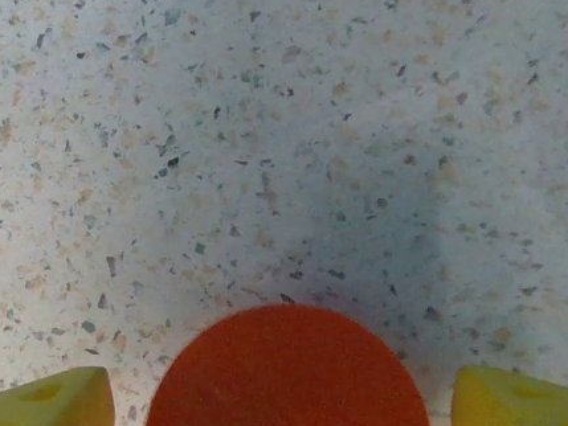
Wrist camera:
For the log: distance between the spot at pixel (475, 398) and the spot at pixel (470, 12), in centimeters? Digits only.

7.6

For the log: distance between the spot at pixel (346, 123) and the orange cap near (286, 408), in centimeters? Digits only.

5.8

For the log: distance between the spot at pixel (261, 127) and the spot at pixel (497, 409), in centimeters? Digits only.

7.1

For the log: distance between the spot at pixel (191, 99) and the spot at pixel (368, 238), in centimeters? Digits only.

5.0

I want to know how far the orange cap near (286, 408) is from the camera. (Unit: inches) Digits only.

3.4

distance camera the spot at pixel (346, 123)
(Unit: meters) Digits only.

0.111

